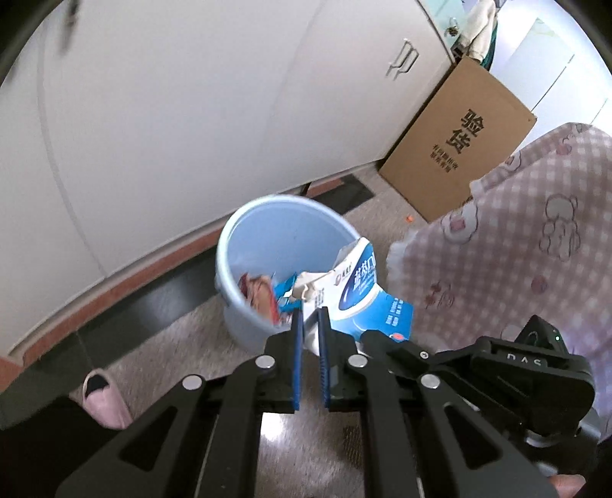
The nearer to the camera, of point (329, 136) and the blue bin @ (241, 303), is the blue bin @ (241, 303).
Seen from the camera, point (325, 77) lies further off than point (477, 313) by about 97mm.
Relative to the camera, point (448, 138) is deeper than point (155, 168) by 559mm.
The distance from the camera to point (438, 116) is 816mm.
